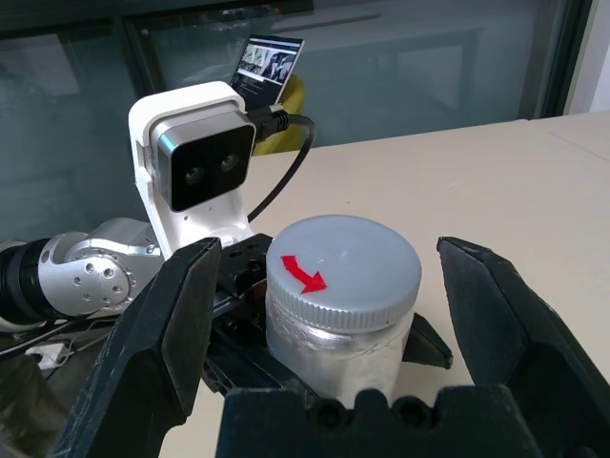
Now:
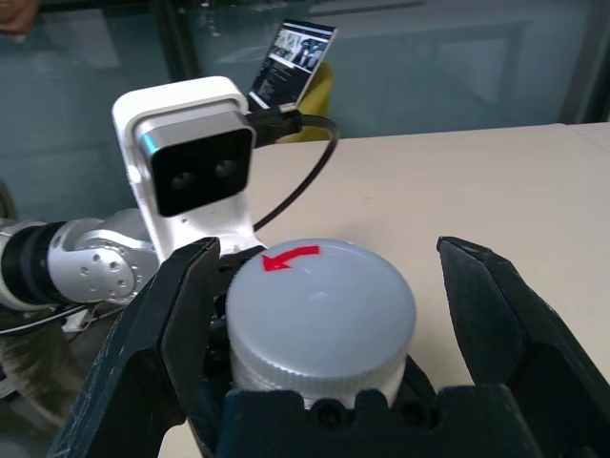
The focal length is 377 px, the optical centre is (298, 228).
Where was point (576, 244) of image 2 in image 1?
[552, 230]
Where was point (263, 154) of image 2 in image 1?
hidden
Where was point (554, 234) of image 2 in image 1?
[530, 222]
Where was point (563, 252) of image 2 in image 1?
[541, 238]
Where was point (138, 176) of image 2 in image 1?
moved
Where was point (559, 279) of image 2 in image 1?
[541, 263]
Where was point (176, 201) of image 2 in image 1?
moved
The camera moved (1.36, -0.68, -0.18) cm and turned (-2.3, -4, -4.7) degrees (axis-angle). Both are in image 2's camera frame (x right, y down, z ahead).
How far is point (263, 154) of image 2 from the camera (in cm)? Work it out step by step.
Same point in image 1: hidden, so can't triangulate
Estimated depth ≈ 67.0 cm
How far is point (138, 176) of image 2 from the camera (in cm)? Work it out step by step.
Same point in image 1: it moved, so can't triangulate
Estimated depth ≈ 15.4 cm
